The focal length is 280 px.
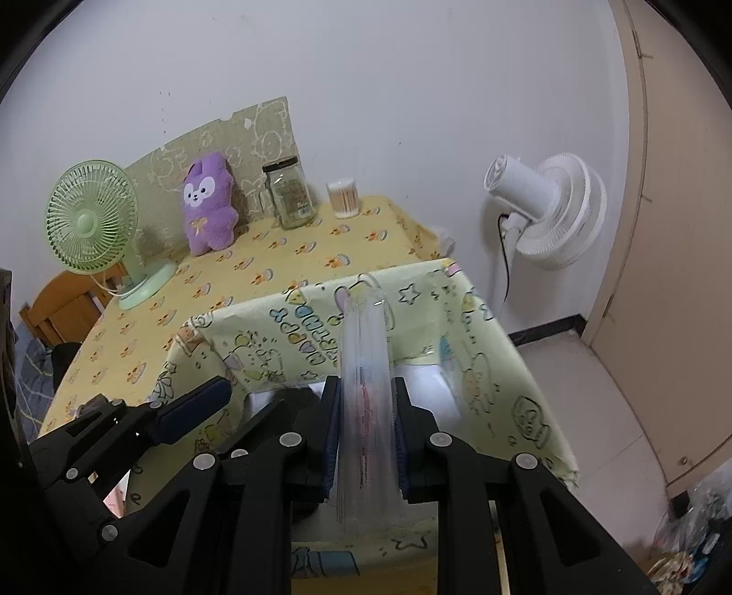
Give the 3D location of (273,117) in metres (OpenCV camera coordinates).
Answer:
(-0.197, -0.433, 0.483)

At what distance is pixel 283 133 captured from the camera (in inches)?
20.16

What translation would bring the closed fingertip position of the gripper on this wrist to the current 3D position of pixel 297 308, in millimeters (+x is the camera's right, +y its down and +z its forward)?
(-44, -41, 48)

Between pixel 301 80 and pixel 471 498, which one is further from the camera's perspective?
pixel 301 80

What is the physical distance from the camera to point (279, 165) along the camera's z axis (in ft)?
1.499

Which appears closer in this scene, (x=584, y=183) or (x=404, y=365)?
(x=404, y=365)

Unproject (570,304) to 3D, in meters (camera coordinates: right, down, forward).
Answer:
(0.873, -0.048, 0.958)

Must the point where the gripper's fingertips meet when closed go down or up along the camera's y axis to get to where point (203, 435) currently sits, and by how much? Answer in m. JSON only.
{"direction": "down", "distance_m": 0.047}

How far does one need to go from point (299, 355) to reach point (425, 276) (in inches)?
4.03

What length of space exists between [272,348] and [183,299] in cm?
33.6

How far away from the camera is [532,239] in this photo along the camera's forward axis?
1.740 feet

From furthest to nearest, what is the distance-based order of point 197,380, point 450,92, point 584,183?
1. point 450,92
2. point 584,183
3. point 197,380

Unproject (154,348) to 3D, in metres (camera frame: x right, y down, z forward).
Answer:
(-0.304, 0.049, 0.325)

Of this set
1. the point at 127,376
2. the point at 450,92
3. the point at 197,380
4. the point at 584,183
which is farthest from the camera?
the point at 450,92

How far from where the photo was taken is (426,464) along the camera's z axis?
0.072 meters

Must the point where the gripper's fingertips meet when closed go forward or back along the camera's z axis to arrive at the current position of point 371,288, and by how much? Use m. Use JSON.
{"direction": "forward", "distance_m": 0.046}

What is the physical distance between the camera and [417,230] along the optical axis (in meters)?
0.688

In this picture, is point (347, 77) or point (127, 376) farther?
point (347, 77)

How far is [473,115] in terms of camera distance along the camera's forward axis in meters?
0.512

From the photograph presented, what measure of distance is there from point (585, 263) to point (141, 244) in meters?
1.499

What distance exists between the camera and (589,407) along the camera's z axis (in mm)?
811

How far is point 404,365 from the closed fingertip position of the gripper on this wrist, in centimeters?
8.7

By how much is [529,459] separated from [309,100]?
2.193ft

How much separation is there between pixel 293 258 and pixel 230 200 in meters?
0.263

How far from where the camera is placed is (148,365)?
0.988 ft

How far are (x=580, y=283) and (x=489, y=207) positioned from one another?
593 millimetres

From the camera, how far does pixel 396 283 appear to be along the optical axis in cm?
17.5
